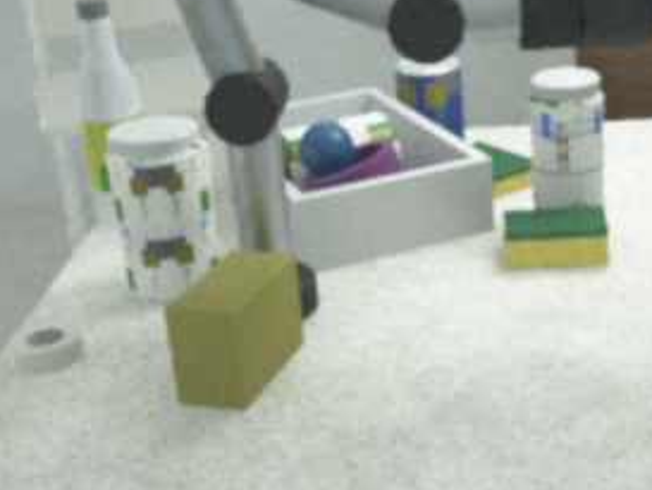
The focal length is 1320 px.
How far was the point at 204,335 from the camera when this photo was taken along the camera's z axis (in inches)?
39.40

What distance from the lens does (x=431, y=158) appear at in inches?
54.28

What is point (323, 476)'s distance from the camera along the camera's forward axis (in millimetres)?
918

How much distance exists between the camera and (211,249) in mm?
1212

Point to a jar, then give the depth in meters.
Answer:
(567, 139), 1.218 meters

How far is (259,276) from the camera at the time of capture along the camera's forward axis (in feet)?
3.42

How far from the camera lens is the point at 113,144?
1.17 meters

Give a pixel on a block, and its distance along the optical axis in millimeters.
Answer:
[235,328], 988 millimeters

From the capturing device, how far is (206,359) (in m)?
1.01

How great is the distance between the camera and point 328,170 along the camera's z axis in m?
1.31
